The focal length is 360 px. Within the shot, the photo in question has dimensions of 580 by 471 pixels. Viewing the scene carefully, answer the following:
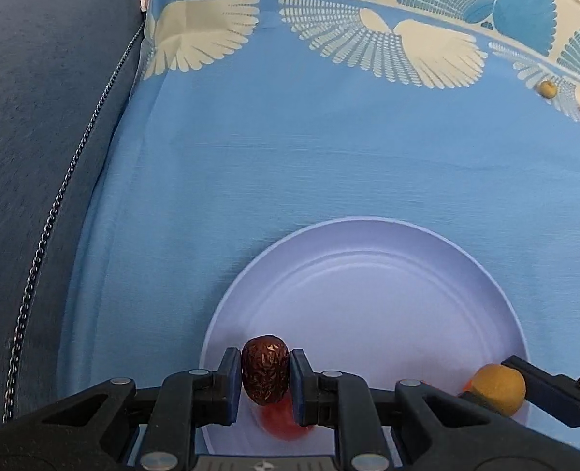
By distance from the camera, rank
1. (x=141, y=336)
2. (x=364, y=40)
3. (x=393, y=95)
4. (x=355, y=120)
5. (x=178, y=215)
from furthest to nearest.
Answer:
(x=364, y=40), (x=393, y=95), (x=355, y=120), (x=178, y=215), (x=141, y=336)

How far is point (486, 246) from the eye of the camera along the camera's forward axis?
0.252 metres

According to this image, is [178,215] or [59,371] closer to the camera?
[59,371]

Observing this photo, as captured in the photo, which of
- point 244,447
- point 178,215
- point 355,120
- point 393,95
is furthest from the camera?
point 393,95

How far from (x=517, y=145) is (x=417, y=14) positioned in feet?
0.752

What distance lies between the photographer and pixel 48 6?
0.626 ft

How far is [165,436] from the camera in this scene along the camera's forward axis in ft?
0.207

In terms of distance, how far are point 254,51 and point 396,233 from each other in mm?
267

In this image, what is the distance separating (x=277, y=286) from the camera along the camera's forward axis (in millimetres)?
209

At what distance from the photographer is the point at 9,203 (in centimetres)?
15.5

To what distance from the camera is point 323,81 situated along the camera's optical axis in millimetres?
339

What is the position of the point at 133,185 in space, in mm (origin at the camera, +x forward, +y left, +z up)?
(252, 117, 40)

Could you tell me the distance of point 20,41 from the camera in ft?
0.539

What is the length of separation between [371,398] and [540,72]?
56.8cm

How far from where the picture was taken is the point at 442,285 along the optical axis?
219mm

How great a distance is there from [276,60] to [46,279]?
1.004 feet

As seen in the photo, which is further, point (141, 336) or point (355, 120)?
point (355, 120)

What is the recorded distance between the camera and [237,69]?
0.345 meters

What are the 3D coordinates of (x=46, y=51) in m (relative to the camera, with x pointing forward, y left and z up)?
(0.185, 0.166, 0.135)

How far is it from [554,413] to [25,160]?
12.34 inches

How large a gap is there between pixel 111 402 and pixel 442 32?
0.530 m

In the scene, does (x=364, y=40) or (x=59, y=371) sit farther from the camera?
(x=364, y=40)

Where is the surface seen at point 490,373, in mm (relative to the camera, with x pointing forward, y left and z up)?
(142, -97, -63)
